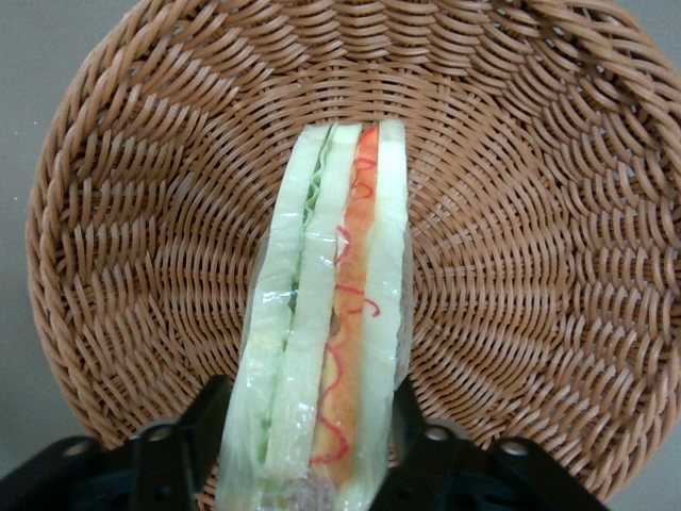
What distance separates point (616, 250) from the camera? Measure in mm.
187 millimetres.
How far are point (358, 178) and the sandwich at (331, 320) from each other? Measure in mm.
56 millimetres.
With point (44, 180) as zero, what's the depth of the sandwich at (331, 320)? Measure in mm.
-39 millimetres.
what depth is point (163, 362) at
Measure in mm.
229 millimetres.
